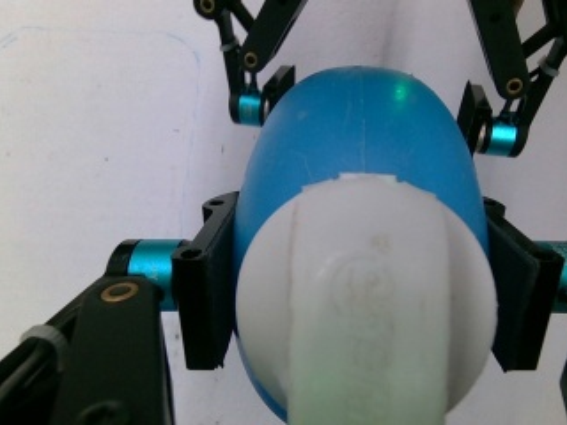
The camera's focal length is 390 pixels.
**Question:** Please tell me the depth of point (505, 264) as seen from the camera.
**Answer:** Point (505, 264) appears at a camera distance of 8.3 cm.

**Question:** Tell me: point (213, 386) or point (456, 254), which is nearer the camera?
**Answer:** In the comparison between point (213, 386) and point (456, 254), the closer to the camera is point (456, 254).

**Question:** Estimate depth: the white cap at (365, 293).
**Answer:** From the viewpoint of this photo, the white cap at (365, 293) is 5.3 cm away.

